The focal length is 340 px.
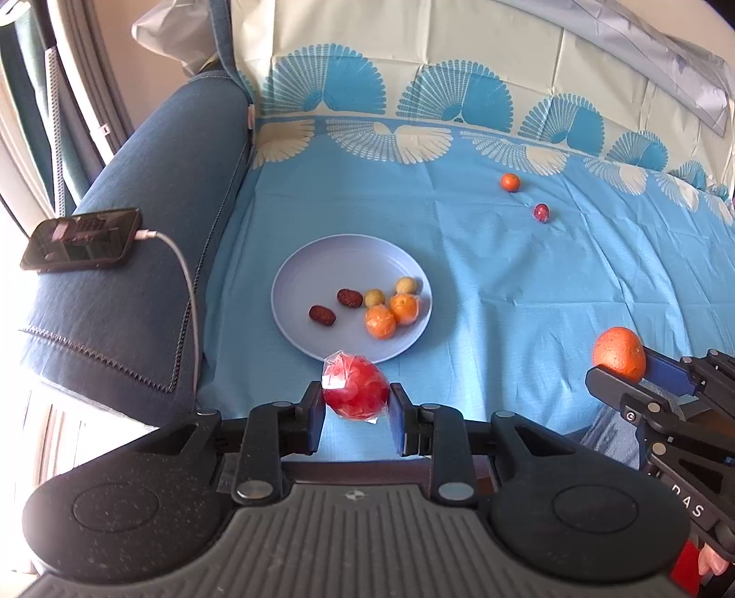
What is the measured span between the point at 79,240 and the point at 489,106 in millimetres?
795

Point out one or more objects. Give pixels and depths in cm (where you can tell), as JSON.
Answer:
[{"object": "small wrapped red fruit", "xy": [541, 212], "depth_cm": 52.7}, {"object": "fan-patterned sheet", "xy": [460, 101], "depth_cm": 63.1}, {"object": "pale blue plate", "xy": [299, 272], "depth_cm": 44.6}, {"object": "dark blue sofa armrest", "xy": [167, 175], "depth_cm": 37.3}, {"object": "phone", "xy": [81, 239], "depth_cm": 27.1}, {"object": "white charging cable", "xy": [195, 322]}]

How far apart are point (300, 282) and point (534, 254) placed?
1.211 feet

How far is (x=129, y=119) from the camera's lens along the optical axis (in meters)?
0.767

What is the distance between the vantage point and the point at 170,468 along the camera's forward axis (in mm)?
61

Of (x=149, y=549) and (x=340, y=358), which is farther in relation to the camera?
(x=340, y=358)

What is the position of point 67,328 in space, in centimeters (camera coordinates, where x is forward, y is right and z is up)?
(22.9, -26.6, -1.8)

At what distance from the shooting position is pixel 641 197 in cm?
61.5

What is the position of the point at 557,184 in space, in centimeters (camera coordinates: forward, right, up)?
(60.6, 42.6, 26.3)

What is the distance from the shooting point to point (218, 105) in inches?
19.98

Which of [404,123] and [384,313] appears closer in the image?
[384,313]

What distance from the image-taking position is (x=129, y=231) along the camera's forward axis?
28.7cm

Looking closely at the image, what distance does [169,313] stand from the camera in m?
0.329

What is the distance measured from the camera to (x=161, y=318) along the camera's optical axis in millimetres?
314

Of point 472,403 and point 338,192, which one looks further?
point 338,192

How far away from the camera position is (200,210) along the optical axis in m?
0.420

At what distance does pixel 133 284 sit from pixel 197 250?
136mm

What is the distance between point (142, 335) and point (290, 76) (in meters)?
0.576
